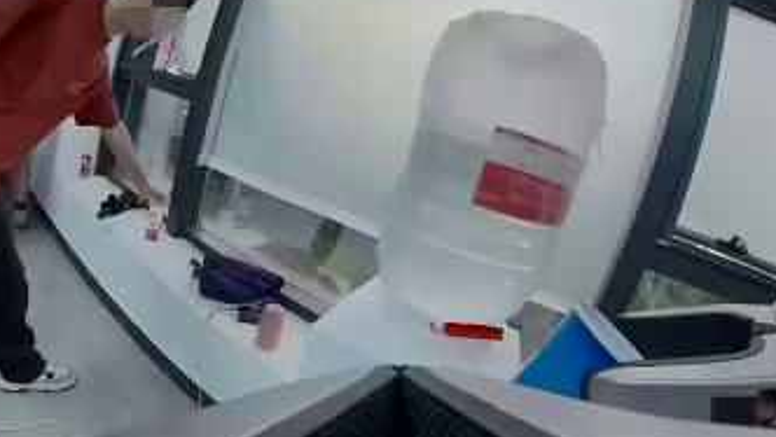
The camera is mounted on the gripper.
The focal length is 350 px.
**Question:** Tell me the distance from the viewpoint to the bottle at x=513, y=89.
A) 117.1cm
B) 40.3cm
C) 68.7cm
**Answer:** B

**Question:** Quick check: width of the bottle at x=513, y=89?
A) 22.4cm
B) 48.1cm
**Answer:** A

